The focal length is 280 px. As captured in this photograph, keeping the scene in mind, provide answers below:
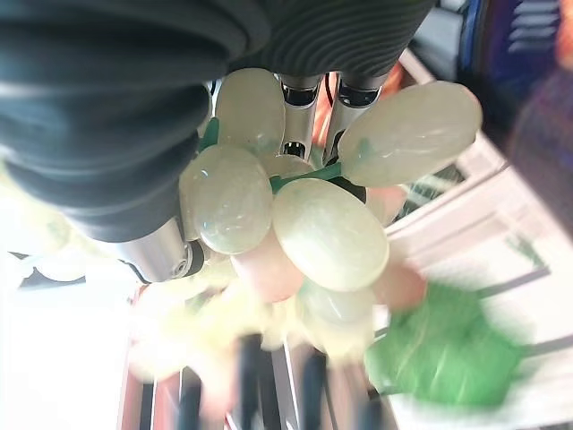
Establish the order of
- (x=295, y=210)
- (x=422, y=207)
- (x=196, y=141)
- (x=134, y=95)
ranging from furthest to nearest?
(x=422, y=207) > (x=295, y=210) > (x=196, y=141) > (x=134, y=95)

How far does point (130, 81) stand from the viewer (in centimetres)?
4.5

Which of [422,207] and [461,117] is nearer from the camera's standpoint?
[461,117]

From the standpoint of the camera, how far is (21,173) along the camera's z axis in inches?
1.90

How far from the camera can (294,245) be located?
0.312 feet

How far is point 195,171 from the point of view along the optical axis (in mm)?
89

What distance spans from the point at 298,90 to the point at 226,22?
0.258 ft

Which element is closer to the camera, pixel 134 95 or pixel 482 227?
pixel 134 95

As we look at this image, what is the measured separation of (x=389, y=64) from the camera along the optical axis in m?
0.097

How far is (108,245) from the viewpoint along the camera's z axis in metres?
0.074

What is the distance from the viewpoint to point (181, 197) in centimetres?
9.1

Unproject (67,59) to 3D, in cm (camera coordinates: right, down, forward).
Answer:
(-2.9, -2.4, 3.9)

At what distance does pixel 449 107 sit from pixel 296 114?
7.0 centimetres

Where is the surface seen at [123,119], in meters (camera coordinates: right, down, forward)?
(-0.025, -0.019, 0.048)

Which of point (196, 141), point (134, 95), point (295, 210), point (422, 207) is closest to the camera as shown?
point (134, 95)

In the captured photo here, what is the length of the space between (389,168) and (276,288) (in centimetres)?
5.8

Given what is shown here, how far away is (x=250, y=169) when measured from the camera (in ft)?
0.289

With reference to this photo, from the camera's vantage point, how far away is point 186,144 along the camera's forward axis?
6.6cm

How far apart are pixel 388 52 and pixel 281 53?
34 mm

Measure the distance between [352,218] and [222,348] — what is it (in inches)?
4.71

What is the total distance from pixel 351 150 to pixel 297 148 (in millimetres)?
59

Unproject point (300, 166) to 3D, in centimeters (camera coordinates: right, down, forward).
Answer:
(1.1, -2.6, 11.7)

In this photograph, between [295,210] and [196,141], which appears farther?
[295,210]
